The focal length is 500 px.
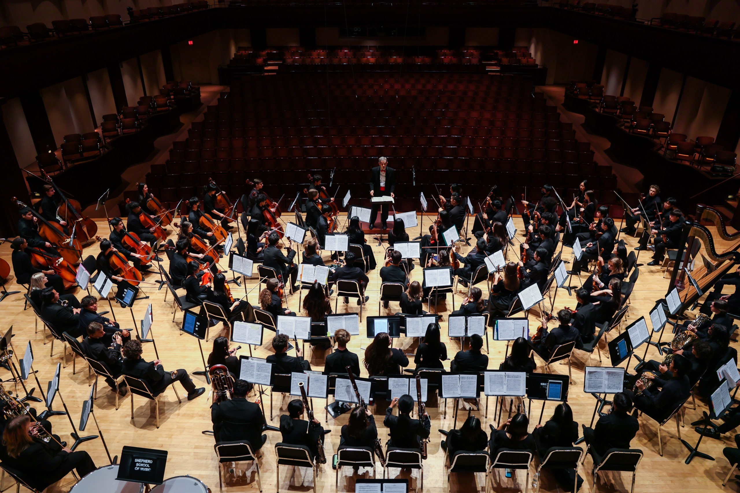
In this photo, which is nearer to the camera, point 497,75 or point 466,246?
point 466,246

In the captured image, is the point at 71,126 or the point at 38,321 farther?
the point at 71,126

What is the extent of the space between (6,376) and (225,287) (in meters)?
3.19

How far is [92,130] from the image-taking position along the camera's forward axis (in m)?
17.4

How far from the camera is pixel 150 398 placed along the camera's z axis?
236 inches

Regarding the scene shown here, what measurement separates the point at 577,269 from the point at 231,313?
5.98 meters

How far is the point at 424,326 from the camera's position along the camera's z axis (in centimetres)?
615

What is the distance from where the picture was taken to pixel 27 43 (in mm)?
11453

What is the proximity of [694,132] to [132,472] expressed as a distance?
16.4m

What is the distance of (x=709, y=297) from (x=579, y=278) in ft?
6.95

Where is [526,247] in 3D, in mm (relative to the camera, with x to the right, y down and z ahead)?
(2546, 14, 8086)

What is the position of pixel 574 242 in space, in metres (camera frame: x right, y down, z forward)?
(3.78, -0.07, 9.21)

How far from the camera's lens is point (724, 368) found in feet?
17.2

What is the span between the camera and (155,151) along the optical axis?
15.9 meters

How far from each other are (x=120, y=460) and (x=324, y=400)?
260 centimetres

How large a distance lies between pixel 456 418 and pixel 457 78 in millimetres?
13656

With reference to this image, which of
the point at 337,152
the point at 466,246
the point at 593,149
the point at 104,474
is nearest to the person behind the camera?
the point at 104,474

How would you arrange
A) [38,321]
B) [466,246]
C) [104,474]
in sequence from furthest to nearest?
[466,246] → [38,321] → [104,474]

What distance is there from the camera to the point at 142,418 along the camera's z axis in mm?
6121

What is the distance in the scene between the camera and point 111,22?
546 inches

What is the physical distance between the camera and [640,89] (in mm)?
17703

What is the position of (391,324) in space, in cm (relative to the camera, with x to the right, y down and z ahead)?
(26, 96, 614)

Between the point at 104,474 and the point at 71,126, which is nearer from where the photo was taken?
the point at 104,474
